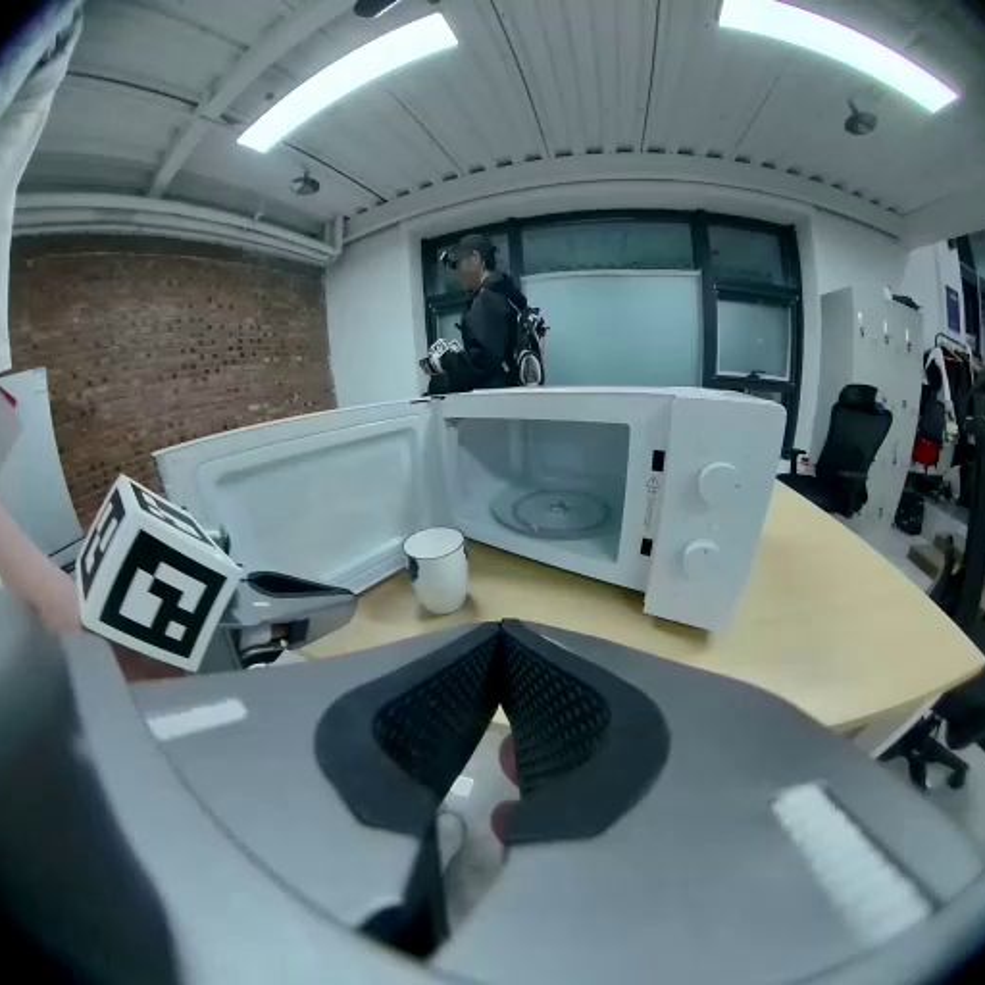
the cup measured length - 4.2 in
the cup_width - 2.6 in
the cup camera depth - 12.4 in
